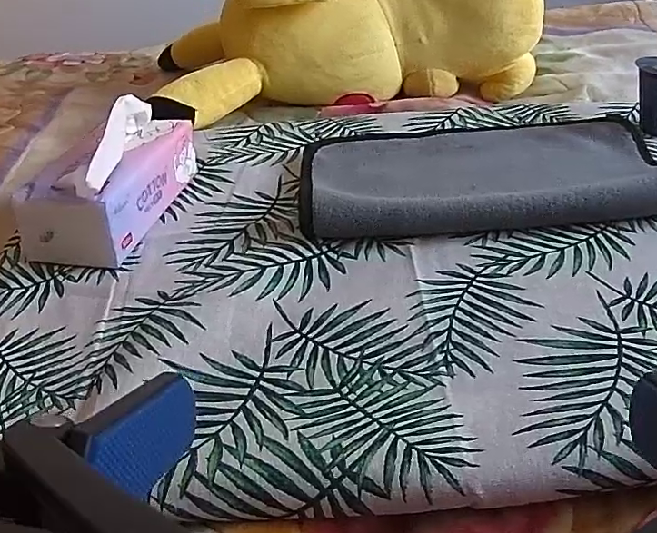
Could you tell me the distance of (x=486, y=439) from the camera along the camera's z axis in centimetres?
29.3

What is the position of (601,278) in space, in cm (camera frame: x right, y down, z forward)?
(16.9, 0.9, 39.8)

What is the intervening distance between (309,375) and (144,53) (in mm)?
811

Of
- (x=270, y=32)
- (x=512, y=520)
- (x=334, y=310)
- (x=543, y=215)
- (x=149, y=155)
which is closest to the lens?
(x=512, y=520)

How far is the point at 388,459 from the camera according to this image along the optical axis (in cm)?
28.7

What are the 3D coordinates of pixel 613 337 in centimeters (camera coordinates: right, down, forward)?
(15.6, 4.1, 34.8)

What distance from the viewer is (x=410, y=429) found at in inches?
11.93

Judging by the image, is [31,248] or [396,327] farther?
[31,248]

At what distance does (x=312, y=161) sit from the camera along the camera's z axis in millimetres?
555

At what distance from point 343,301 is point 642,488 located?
20.1 centimetres

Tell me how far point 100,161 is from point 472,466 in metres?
0.316

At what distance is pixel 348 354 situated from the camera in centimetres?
36.4

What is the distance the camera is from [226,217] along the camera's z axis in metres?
0.509

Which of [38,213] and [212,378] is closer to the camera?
[212,378]

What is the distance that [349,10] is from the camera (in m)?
0.702

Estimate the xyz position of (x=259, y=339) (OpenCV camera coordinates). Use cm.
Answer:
(-4.0, 4.1, 38.3)

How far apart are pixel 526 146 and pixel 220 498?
396 millimetres

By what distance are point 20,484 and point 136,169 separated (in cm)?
40.9

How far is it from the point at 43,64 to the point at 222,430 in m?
0.811

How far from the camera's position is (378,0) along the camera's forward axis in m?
0.714

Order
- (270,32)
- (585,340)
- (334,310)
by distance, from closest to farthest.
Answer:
(585,340), (334,310), (270,32)

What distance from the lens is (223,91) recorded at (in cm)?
69.1
